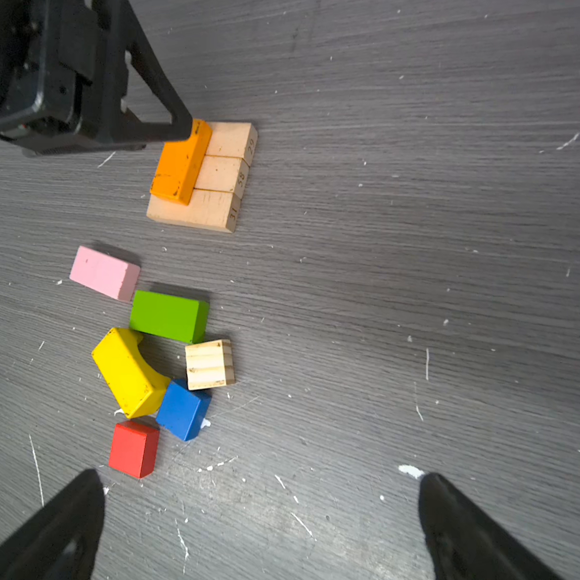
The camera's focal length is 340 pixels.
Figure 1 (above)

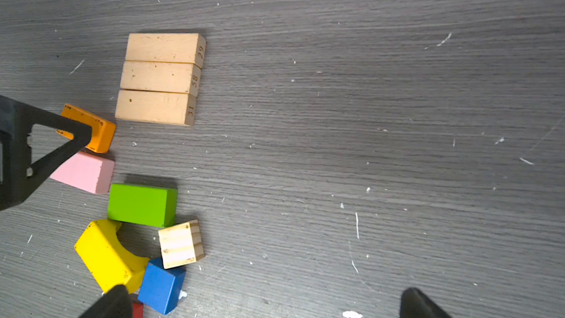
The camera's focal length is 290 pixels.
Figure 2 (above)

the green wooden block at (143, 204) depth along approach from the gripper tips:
13 cm
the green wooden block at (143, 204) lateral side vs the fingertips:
left
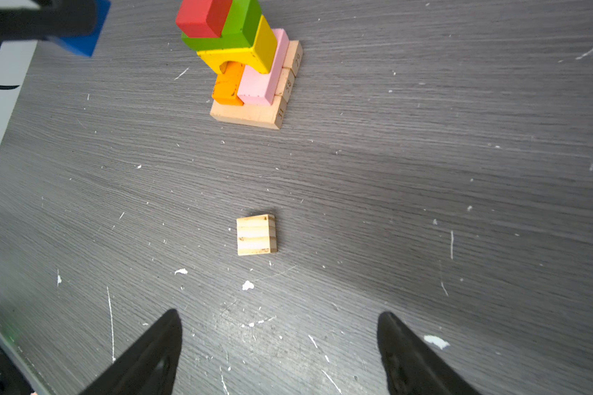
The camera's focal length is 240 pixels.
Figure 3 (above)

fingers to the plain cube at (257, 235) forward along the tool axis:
10 cm
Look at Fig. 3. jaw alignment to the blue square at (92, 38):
left by 10 cm, up by 10 cm
